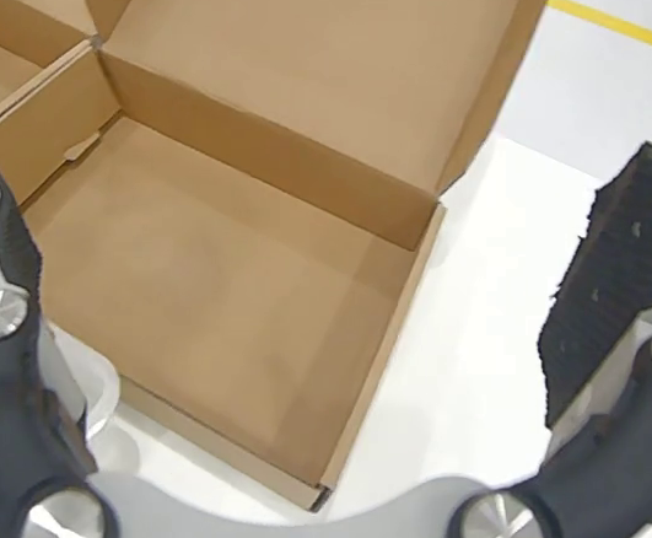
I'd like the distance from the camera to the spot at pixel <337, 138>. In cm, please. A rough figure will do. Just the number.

44

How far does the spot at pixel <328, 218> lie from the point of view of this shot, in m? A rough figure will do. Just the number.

0.49

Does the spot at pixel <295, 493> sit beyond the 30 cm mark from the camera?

Yes.

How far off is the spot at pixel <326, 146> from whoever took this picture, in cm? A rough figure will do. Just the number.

44

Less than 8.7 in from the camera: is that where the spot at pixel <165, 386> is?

No.

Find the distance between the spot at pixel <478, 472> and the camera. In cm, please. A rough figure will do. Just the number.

42

